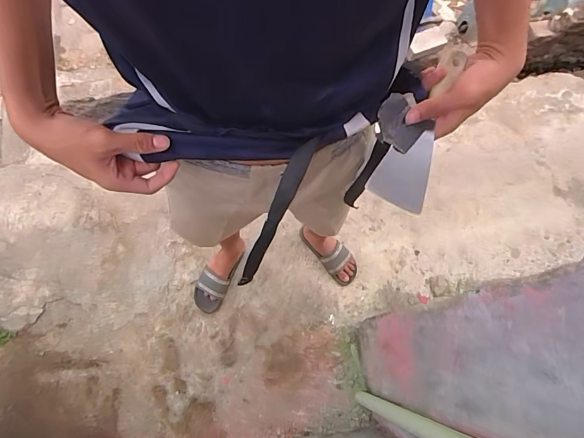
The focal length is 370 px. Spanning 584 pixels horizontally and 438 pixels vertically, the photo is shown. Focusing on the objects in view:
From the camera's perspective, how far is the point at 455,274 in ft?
4.93

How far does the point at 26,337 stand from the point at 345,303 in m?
1.19

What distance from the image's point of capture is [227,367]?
1.34 metres

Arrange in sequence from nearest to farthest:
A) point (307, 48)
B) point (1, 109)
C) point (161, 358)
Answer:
1. point (307, 48)
2. point (161, 358)
3. point (1, 109)

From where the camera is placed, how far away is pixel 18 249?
1.42 meters

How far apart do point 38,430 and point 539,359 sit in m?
1.52

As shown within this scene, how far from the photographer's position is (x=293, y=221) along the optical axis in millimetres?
1519

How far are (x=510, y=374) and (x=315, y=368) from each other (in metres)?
0.90

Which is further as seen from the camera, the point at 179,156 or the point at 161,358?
the point at 161,358

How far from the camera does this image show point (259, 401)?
130.3cm

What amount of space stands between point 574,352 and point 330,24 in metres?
0.44

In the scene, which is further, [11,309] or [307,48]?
[11,309]

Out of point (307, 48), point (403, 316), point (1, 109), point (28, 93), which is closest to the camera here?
point (307, 48)

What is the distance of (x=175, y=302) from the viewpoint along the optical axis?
139.6 cm

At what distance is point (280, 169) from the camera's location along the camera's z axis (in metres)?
0.50

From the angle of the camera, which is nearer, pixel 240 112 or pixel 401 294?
pixel 240 112

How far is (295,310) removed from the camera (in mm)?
1414

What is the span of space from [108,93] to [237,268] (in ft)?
3.38

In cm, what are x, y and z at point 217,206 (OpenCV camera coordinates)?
(-13.2, -2.2, 64.8)

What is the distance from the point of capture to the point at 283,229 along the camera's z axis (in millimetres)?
1508

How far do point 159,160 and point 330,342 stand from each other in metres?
1.13

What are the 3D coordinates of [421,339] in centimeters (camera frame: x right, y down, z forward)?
(28.5, 26.6, 83.6)

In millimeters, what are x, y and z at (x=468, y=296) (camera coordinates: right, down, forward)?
(290, 126, 623)
